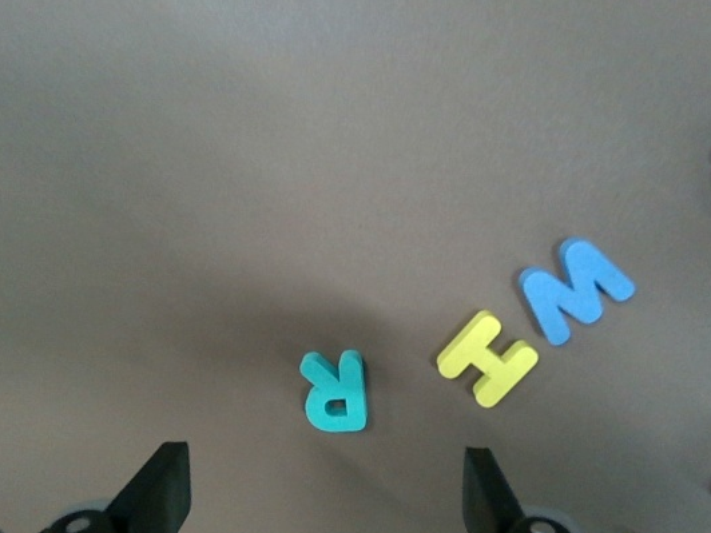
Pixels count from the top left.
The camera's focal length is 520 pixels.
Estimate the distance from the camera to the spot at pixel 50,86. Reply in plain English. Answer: The depth of the spot at pixel 50,86 is 0.203 m.
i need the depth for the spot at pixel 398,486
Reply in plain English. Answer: The range from the camera to the spot at pixel 398,486 is 0.231 m.
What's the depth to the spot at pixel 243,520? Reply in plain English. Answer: From where the picture was taken, the spot at pixel 243,520 is about 0.239 m away.
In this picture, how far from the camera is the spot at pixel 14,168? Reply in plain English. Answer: The camera sees the spot at pixel 14,168 at a depth of 0.210 m.
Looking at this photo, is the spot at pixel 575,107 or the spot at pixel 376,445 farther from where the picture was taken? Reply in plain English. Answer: In this photo, of the spot at pixel 575,107 and the spot at pixel 376,445, the more distant one is the spot at pixel 376,445.
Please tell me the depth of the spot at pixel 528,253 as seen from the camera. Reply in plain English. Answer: Measured from the camera, the spot at pixel 528,253 is 0.205 m away.
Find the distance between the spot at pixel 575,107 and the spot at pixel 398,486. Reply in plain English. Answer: The 3D distance between the spot at pixel 575,107 and the spot at pixel 398,486 comes to 0.175 m.
